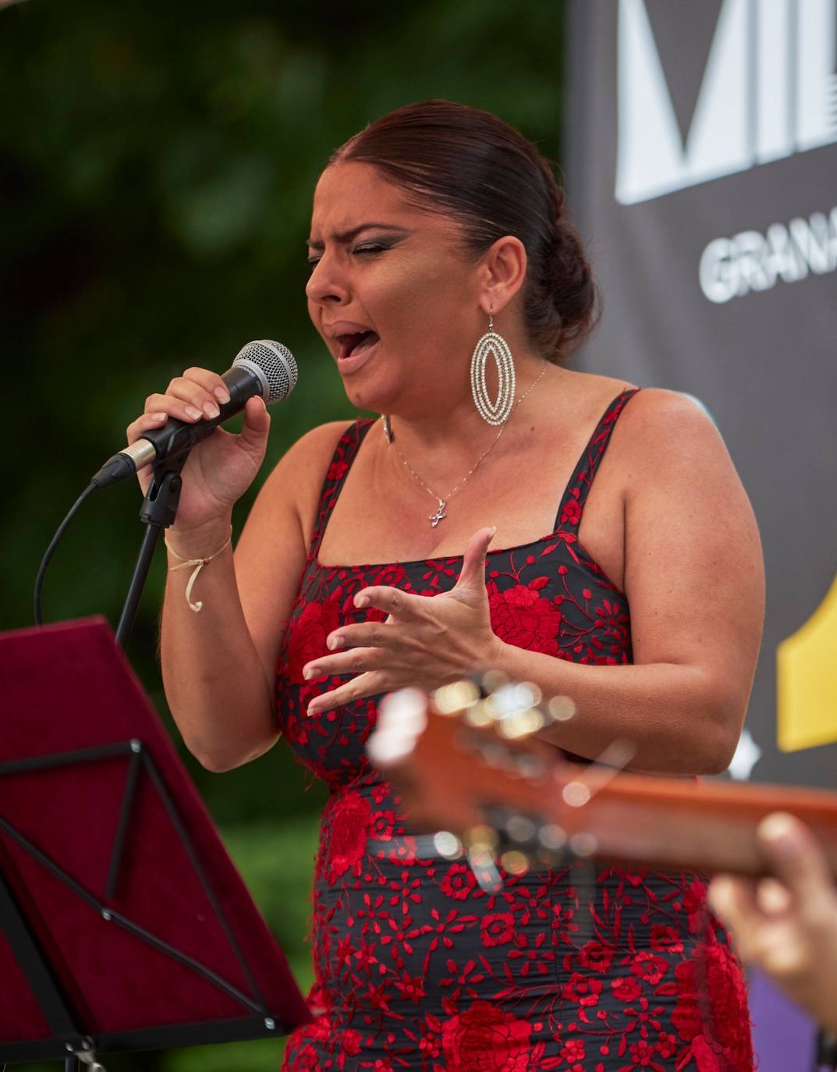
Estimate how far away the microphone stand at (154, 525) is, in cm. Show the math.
Opposite edges: (172, 457), (124, 650)
True size ≈ 16.3 cm
Size in pixels = √((172 - 124)² + (650 - 457)²) = 199 px
Focal length ≈ 5730 px
Distance = focal length · true size / size in pixels = 5730 · 16.3 / 199 = 469.3 cm
